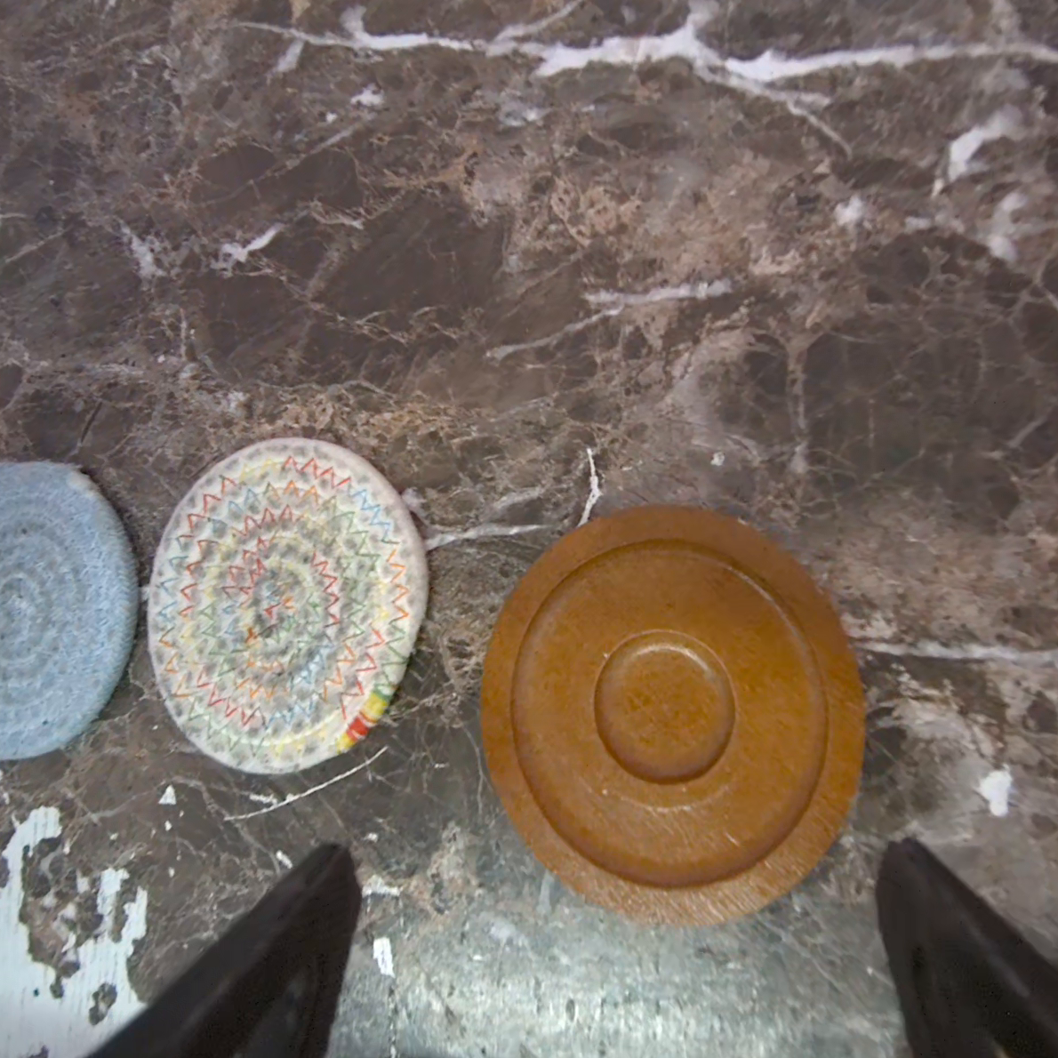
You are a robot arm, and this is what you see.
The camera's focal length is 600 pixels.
Query: What's the length of the vector from the brown wooden dish at (675,712) to the cream woven coaster at (286,605) in mm? No need to be exact. Spell it out.
Result: one hundred thirty-four millimetres
Query: the brown wooden dish at (675,712) how wide
Report lengths in mm. No need to be exact. Spell it out.
Result: one hundred seven millimetres
Query: Which is nearer in depth, the brown wooden dish at (675,712) or the grey-blue coaster at (22,610)?
Result: the brown wooden dish
